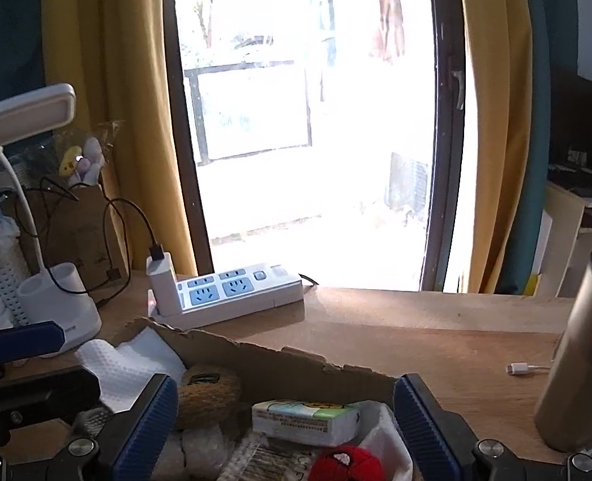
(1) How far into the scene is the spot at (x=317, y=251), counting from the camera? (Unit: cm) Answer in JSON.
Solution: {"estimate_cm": 136.1}
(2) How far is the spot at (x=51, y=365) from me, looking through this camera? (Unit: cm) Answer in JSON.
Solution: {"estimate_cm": 32.0}
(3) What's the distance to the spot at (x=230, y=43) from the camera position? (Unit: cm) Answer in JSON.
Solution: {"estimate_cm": 114.8}
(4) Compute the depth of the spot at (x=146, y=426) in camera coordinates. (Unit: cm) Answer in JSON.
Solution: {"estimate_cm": 8.0}
